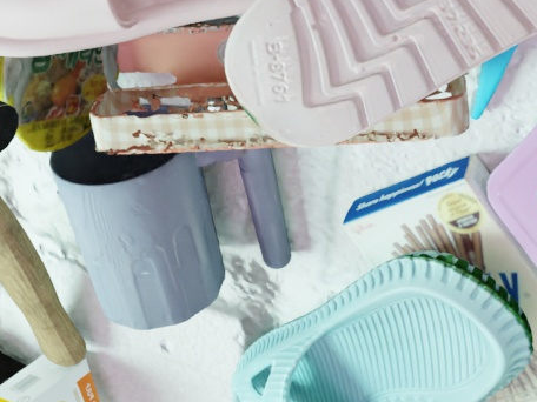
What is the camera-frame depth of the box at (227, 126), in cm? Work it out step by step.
Edge pixels: (96, 102), (468, 95)
True span across the view ≈ 18.0 cm
Span in the image = √((468 − 96)² + (102 − 95)²) = 372 px
Focal length ≈ 1080 px
Depth = focal length × true span / span in the image = 1080 × 18.0 / 372 = 52.3 cm
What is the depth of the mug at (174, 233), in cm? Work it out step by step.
Edge pixels: (72, 230), (287, 230)
True span across the view ≈ 12.5 cm
Span in the image = 287 − 72 = 215 px
Depth = focal length × true span / span in the image = 1080 × 12.5 / 215 = 62.8 cm
